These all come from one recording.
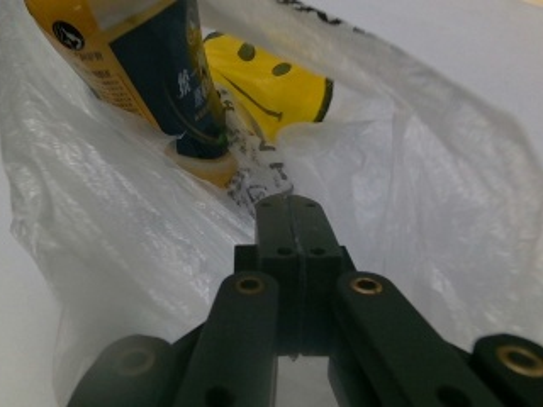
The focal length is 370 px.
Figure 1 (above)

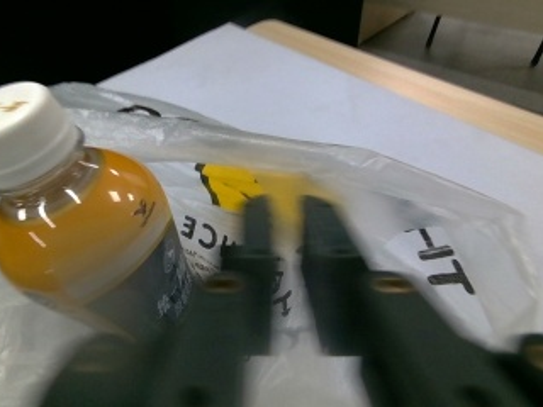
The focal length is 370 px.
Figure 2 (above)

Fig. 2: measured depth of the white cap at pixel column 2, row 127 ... 88 millimeters
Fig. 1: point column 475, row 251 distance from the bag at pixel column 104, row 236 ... 176 millimeters
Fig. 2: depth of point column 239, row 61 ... 444 millimeters
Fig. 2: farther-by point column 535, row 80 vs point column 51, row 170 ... 1376 millimeters
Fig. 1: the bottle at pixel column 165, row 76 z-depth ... 137 millimeters
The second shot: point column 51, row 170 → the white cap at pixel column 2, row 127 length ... 16 millimeters
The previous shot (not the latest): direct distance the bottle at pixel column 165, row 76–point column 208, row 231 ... 72 millimeters
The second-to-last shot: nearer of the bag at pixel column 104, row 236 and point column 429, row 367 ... point column 429, row 367
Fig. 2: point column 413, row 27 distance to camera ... 1916 millimeters
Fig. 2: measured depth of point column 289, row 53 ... 442 millimeters
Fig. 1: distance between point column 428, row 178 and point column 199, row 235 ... 118 millimeters
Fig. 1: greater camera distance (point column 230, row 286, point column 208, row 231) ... point column 208, row 231
